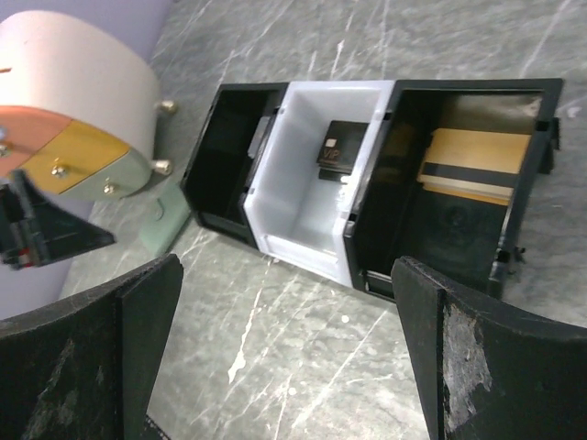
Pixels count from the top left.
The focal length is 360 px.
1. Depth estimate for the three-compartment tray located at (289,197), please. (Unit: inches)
16 inches
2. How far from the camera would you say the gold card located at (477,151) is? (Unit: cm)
31 centimetres
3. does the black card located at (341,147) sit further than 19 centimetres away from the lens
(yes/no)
Yes
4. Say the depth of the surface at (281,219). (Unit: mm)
401 millimetres
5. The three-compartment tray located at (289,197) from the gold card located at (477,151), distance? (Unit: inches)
8 inches
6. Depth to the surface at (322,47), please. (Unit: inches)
19 inches
